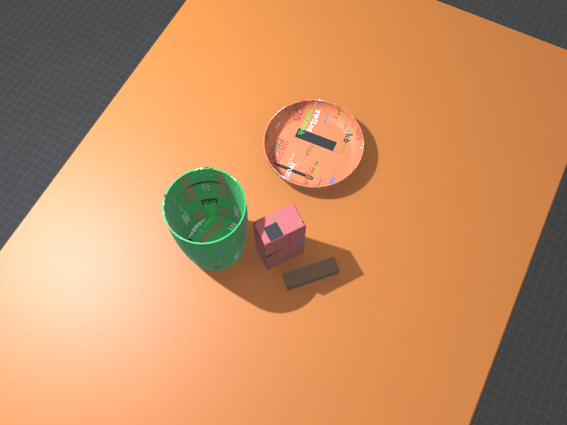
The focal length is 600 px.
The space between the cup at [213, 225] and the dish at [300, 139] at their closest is 7.4 cm.
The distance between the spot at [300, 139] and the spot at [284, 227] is 18.8 cm.
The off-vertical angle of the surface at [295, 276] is 90°.
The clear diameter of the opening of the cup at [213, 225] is 8.7 cm.
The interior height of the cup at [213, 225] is 11.6 cm.
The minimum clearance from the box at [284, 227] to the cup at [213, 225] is 0.7 cm.
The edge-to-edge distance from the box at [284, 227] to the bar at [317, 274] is 1.6 cm.
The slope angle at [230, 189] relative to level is 88°.
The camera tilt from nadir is 23°.
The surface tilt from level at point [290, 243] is 90°.
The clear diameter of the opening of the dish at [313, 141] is 12.9 cm.
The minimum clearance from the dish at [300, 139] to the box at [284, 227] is 5.4 cm.
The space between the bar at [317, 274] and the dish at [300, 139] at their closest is 9.0 cm.
